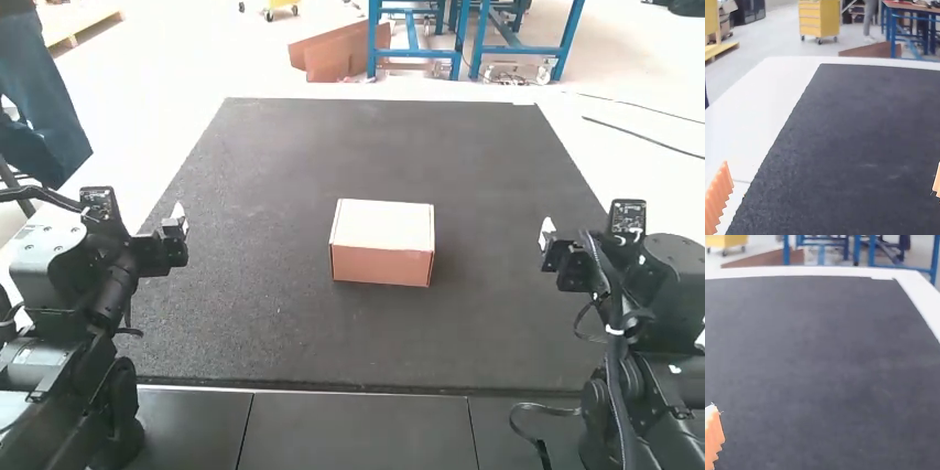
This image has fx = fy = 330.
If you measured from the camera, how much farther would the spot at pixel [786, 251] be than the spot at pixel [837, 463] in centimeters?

Subtracting the depth of the spot at pixel [837, 463] from that of the spot at pixel [786, 251] gives 248.3 cm.

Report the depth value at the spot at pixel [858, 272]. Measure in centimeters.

The camera is separated from the spot at pixel [858, 272] by 101.6 cm.

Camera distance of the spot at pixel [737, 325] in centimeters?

The depth at the spot at pixel [737, 325] is 64.0 cm.

